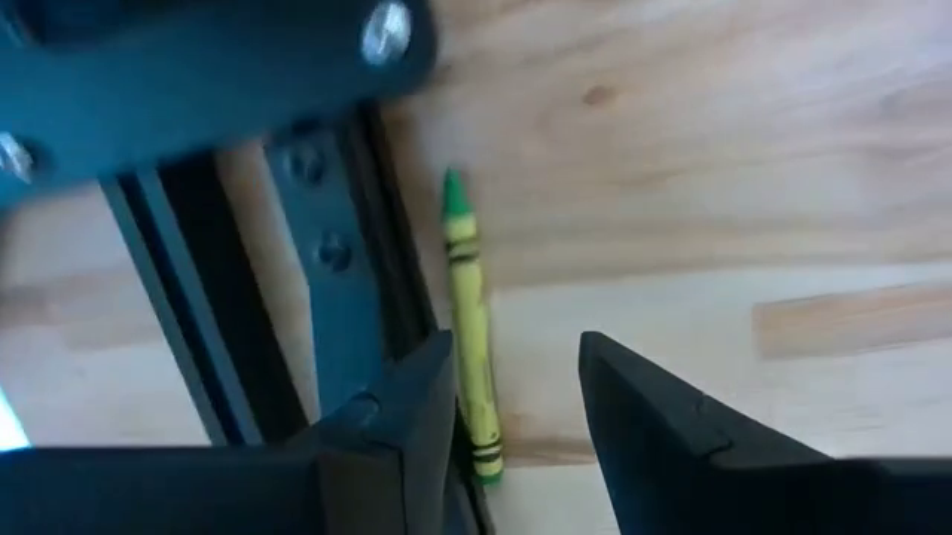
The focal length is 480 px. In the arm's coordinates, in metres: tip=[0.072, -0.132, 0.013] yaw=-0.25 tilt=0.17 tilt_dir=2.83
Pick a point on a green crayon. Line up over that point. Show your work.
Green crayon: pixel (469, 321)
Where the gripper would land: (531, 313)
Gap right in the image ~ -0.016 m
Gap up in the image ~ -0.002 m
Image right, in the arm's axes = (cos(yaw), sin(yaw)) = (cos(-0.25), sin(-0.25)) = (0.969, -0.247)
Image up, in the arm's axes = (-sin(yaw), cos(yaw)) = (0.247, 0.969)
Move = gap right * image right + gap up * image up = -0.016 * (0.969, -0.247) + (-0.002) * (0.247, 0.969) = (-0.016, 0.002) m
New position = tip + move = (0.072, -0.132) + (-0.016, 0.002) = (0.056, -0.130) m
Distance to move = sqrt((-0.016)**2 + 0.002**2) = 0.016 m
Lined up to begin with (within 0.02 m)? 0.016 < 0.02, so yes
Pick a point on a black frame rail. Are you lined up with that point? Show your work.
Black frame rail: pixel (335, 283)
Where the gripper would land: (531, 313)
Gap right in the image ~ -0.043 m
Gap up in the image ~ 0.016 m
Image right, in the arm's axes = (cos(yaw), sin(yaw)) = (cos(-0.25), sin(-0.25)) = (0.969, -0.247)
Image up, in the arm's axes = (-sin(yaw), cos(yaw)) = (0.247, 0.969)
Move = gap right * image right + gap up * image up = -0.043 * (0.969, -0.247) + 0.016 * (0.247, 0.969) = (-0.038, 0.026) m
New position = tip + move = (0.072, -0.132) + (-0.038, 0.026) = (0.034, -0.106) m
Distance to move = sqrt((-0.038)**2 + 0.026**2) = 0.046 m
Lined up (within 0.02 m)? 0.046 >= 0.02, so no
